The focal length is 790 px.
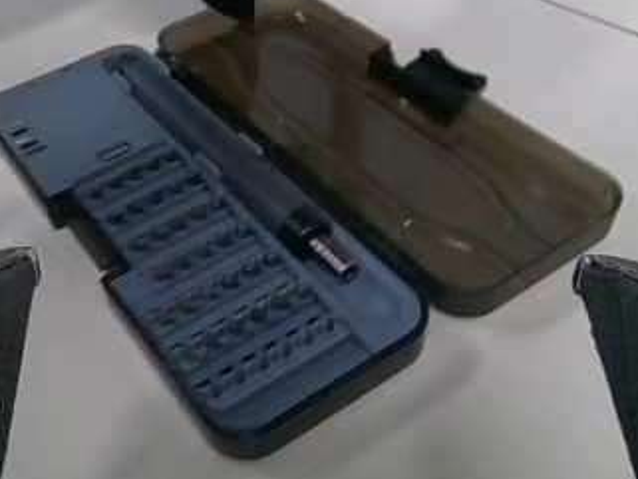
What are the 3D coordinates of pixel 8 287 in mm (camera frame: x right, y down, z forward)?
(-36, 5, 86)

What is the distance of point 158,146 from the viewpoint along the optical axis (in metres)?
0.309

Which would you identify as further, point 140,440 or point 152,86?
point 152,86

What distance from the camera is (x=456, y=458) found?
0.745ft

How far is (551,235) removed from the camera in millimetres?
277

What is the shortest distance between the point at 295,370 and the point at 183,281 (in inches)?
2.04

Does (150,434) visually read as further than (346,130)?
No

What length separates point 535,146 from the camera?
309mm

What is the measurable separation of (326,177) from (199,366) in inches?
3.86

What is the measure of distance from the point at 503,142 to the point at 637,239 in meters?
0.059

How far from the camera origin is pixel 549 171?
30.0 centimetres

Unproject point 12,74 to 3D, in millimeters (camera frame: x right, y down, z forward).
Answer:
(-150, -81, 367)

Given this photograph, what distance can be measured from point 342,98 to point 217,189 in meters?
0.077

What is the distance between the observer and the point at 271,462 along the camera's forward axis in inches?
8.84

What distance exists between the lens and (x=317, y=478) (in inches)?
8.71

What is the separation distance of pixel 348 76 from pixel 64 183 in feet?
0.433

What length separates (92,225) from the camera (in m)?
0.280

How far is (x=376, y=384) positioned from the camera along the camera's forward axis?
243 millimetres

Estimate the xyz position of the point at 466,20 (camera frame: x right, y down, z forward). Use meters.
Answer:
(0.070, -0.106, 0.392)

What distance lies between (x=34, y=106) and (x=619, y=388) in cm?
28.5
